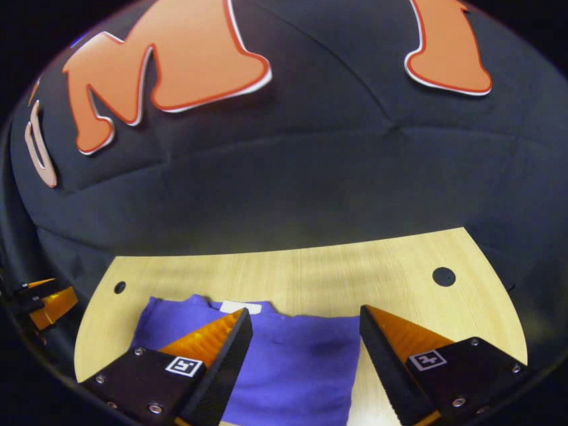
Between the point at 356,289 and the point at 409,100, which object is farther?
the point at 356,289

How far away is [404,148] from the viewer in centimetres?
26.6

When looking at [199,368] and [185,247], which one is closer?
[199,368]

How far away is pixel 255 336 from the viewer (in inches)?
12.23

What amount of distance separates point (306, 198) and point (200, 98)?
0.791 ft

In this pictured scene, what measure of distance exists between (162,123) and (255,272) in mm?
384

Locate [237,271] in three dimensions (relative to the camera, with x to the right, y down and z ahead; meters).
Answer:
(-0.109, 0.152, 0.478)

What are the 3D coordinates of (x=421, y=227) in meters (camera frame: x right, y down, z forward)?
(0.319, 0.034, 0.427)

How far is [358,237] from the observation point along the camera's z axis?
457 millimetres

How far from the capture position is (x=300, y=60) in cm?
18.0

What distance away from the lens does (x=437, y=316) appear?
271 mm

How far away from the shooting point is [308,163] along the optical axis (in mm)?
300

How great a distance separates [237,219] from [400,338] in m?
0.361

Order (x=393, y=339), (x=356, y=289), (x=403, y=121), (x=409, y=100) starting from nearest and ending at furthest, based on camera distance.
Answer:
(x=393, y=339) < (x=409, y=100) < (x=403, y=121) < (x=356, y=289)

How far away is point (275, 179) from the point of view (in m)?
0.326

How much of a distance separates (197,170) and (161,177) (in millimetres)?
72

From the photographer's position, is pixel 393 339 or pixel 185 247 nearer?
pixel 393 339

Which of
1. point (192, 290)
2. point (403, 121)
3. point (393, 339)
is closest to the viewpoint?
point (393, 339)

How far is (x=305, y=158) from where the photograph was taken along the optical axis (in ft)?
0.962

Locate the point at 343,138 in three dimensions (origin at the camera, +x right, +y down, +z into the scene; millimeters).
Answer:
(77, -113, 263)

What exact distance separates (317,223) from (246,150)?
21.4cm

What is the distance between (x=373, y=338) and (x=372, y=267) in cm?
34.8

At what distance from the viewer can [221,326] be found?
4.45 inches
